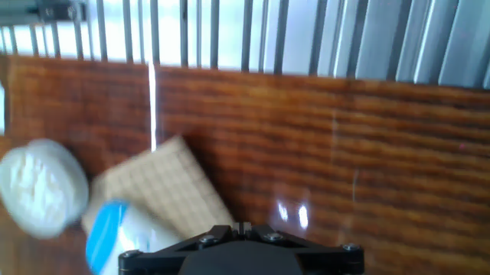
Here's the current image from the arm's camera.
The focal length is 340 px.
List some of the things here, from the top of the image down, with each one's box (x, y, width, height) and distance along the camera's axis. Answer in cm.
- beige checkered cloth: [82, 137, 151, 101], 47.7 cm
- white round container: [0, 139, 88, 99], 49.8 cm

